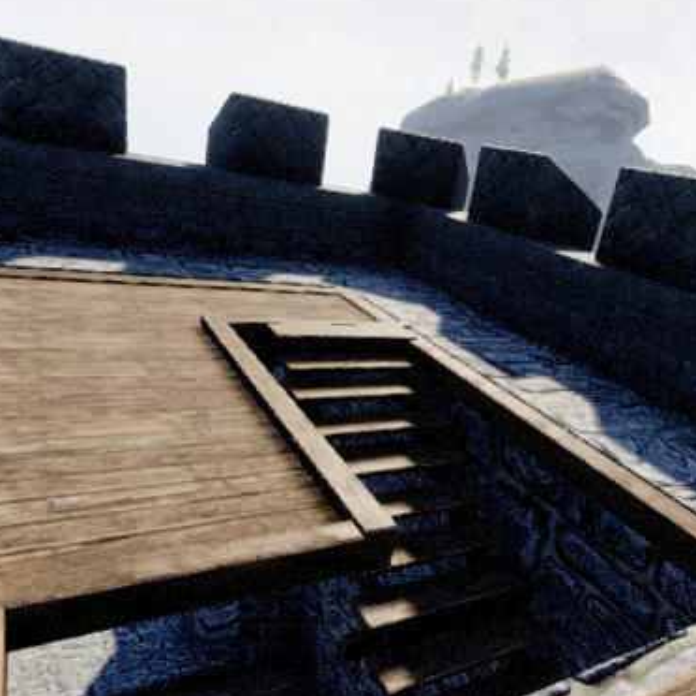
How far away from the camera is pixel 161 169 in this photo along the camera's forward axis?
8056mm

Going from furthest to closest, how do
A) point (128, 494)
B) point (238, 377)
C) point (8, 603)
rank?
point (238, 377), point (128, 494), point (8, 603)

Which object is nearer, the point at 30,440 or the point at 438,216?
the point at 30,440

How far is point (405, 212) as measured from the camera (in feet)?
31.0

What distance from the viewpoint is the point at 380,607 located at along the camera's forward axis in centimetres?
404

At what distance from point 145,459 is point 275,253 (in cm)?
603

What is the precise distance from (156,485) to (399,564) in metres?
1.98

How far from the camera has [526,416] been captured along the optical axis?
4.42 meters

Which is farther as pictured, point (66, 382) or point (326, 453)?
point (66, 382)

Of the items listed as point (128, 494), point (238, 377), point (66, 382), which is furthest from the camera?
point (238, 377)

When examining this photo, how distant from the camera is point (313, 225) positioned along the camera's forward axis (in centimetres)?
905

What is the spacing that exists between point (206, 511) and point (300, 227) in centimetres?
660

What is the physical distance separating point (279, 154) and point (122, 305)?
3991 mm

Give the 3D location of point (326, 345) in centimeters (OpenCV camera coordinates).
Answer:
(-17, -1, 584)

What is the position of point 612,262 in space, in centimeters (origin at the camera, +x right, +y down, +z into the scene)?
(281, -90, 611)

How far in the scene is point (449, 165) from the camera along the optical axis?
9.40 metres

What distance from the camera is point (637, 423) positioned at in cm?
468

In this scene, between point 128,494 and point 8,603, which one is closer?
point 8,603

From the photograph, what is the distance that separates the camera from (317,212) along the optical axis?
29.6 feet

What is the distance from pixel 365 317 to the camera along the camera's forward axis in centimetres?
663

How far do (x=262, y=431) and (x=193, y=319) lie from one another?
2.24 meters

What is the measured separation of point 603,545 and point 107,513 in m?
3.24

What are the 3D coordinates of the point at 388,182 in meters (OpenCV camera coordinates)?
(0.70, -2.60, 9.82)
